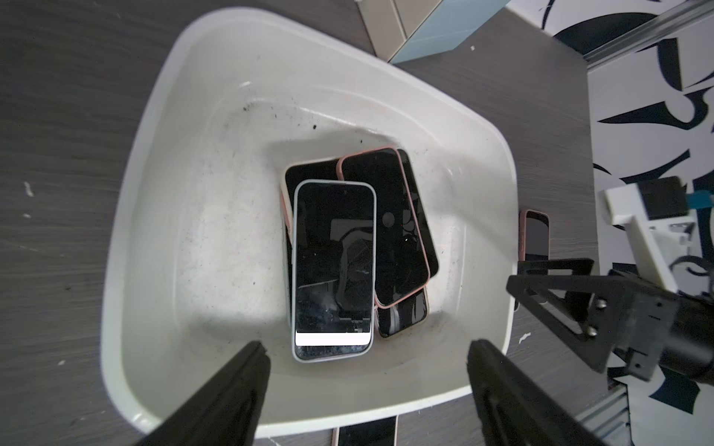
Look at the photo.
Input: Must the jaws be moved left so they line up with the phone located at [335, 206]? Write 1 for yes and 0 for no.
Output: 1
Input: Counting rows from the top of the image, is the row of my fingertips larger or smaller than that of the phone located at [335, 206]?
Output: larger
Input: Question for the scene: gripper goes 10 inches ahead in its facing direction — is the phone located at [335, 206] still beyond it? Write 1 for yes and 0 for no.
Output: 0
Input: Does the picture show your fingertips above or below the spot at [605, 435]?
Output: above
